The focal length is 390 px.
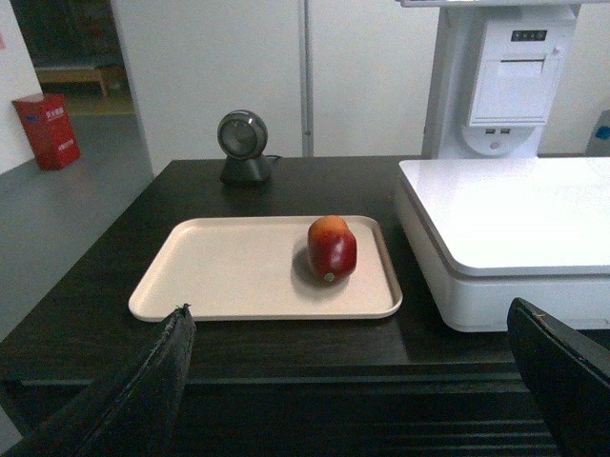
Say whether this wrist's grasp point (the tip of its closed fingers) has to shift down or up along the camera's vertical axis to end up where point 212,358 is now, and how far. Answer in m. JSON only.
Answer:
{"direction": "down", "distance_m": 0.095}

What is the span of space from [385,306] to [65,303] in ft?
1.199

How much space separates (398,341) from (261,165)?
46.7 centimetres

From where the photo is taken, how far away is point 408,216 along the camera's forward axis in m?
0.503

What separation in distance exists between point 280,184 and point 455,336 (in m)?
0.452

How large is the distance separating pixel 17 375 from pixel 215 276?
21.3 cm

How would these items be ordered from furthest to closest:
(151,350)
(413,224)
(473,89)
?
(473,89), (413,224), (151,350)

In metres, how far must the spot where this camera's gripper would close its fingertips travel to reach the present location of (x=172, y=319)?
0.043

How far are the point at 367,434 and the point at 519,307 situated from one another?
340 millimetres

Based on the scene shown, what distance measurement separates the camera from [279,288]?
45.4 cm

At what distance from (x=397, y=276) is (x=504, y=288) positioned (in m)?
0.144

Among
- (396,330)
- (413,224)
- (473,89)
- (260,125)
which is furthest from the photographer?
(260,125)

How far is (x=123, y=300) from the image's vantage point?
443mm

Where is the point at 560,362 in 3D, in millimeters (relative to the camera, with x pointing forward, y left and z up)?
(80, -52, -27)

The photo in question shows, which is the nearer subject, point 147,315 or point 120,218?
point 147,315

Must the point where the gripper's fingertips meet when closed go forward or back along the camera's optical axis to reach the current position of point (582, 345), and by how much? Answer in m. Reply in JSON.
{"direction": "back", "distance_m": 0.022}

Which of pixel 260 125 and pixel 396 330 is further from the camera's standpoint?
pixel 260 125

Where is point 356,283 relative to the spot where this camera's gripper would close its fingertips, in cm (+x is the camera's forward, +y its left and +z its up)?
(35.7, -4.2, -3.3)

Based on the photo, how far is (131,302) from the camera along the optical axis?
1.378 feet

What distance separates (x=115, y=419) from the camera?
68mm

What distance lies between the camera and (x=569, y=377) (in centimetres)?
7.8

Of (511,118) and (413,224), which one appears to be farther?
(511,118)

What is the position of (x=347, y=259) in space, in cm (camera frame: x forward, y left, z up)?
(43.6, -3.8, -2.6)

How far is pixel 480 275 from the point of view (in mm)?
343

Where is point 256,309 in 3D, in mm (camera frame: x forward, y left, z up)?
(421, 62, -81)

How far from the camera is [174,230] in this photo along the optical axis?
55.8cm

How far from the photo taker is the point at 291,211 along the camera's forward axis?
0.633 meters
